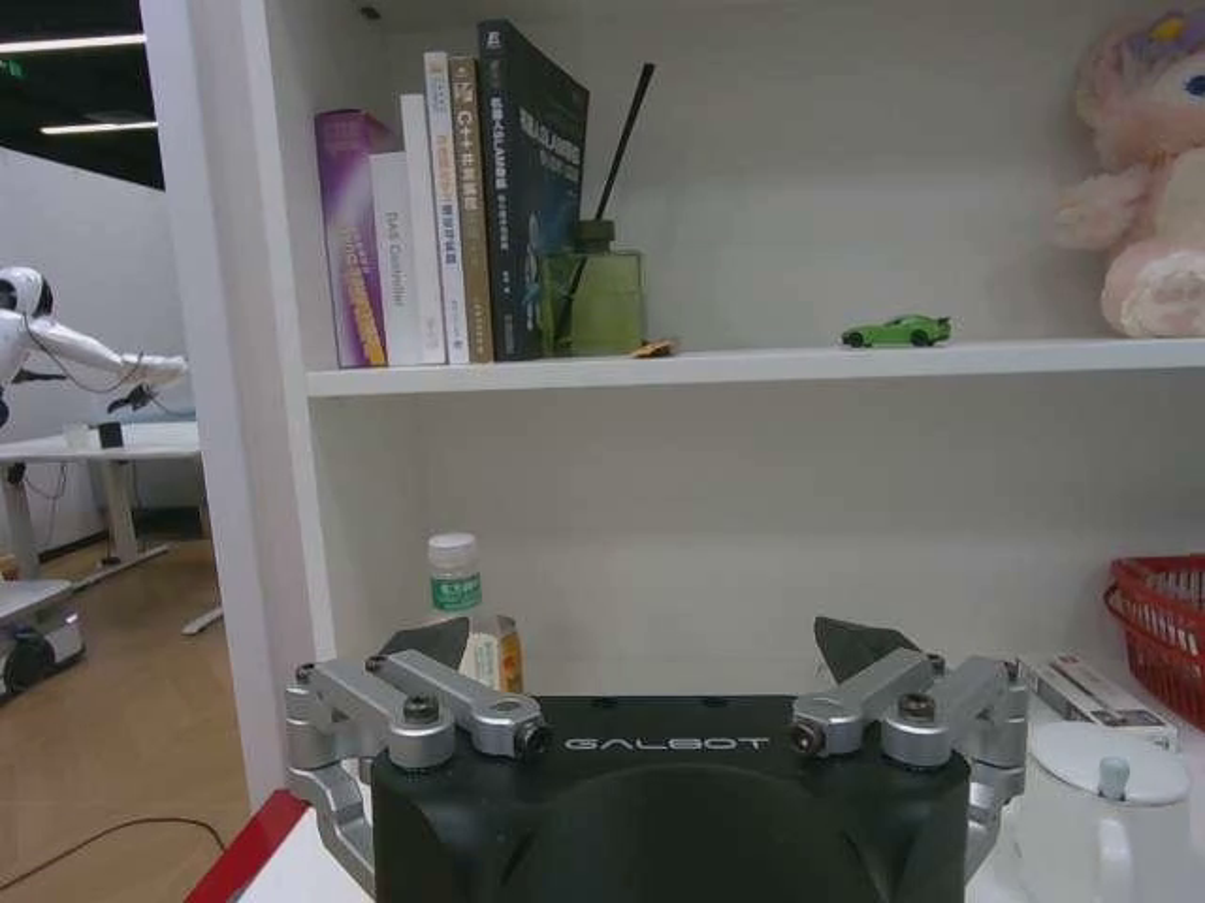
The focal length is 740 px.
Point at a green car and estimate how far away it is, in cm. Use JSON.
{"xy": [899, 333], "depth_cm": 57.6}
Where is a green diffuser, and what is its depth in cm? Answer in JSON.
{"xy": [594, 290], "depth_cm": 64.5}
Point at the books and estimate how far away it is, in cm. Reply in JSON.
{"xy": [449, 189], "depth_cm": 58.2}
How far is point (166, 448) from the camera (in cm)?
285.7
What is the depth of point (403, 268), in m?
0.601
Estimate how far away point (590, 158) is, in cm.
74.7
